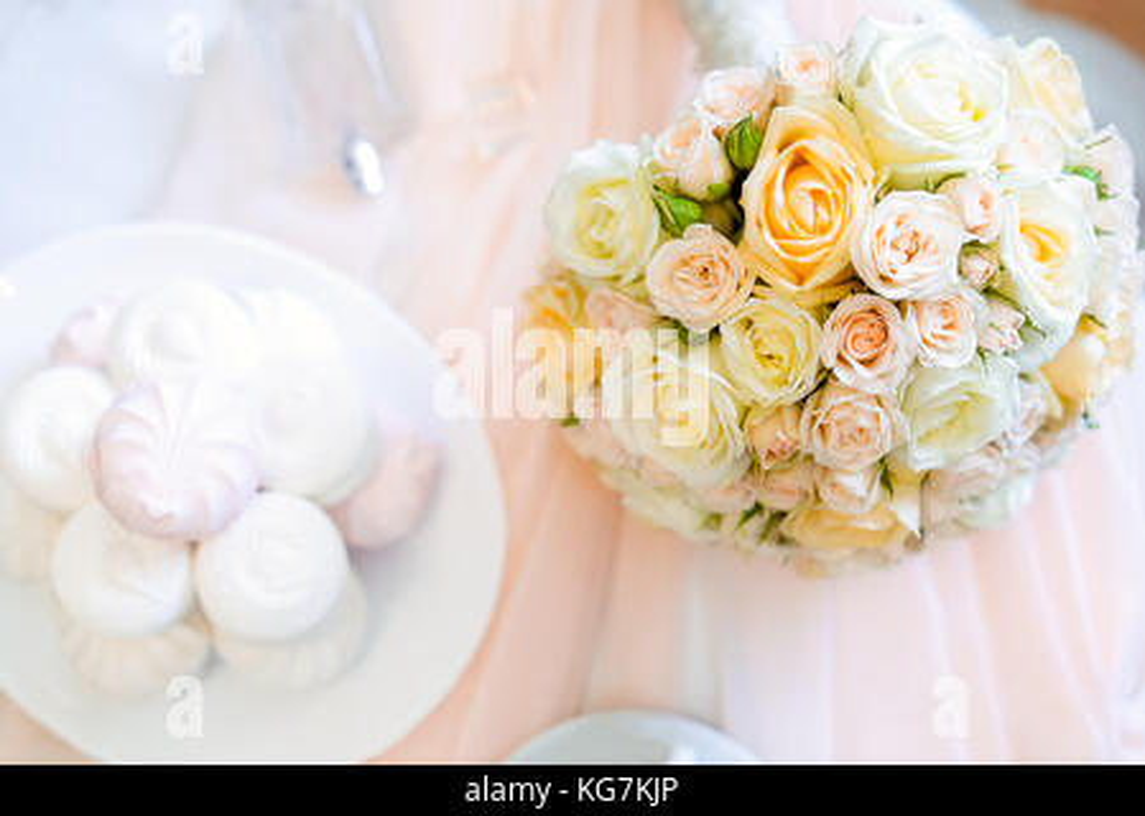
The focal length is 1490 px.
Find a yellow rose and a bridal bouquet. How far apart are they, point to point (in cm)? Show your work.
Yellow rose: at (807, 197), depth ~ 50.3 cm
Bridal bouquet: at (842, 297), depth ~ 51.6 cm
Difference across the image ~ 3.6 cm
Depth difference = 51.6 - 50.3 = 1.3 cm
Straight-line distance = sqrt(difference across the image**2 + depth difference**2) = sqrt(3.6**2 + 1.3**2) = 3.8 cm
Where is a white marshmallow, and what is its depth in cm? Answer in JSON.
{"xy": [177, 460], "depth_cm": 59.2}
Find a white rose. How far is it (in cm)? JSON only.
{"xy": [1046, 263], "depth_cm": 51.5}
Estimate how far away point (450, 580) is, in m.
0.702
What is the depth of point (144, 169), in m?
0.783
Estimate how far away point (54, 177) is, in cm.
76.5
